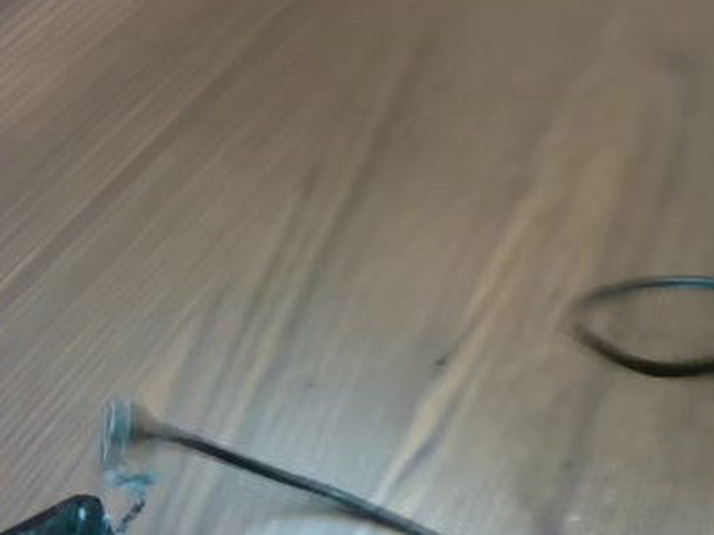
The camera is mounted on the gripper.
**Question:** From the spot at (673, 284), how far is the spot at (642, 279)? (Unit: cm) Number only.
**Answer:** 1.9

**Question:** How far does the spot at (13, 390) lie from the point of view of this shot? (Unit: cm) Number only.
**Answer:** 32.3

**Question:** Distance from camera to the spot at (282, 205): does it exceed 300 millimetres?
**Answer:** yes

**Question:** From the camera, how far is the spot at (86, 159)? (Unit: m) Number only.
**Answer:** 0.413

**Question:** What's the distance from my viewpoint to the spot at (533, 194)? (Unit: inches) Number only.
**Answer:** 16.1

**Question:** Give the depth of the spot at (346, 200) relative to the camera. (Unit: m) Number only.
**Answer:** 0.400

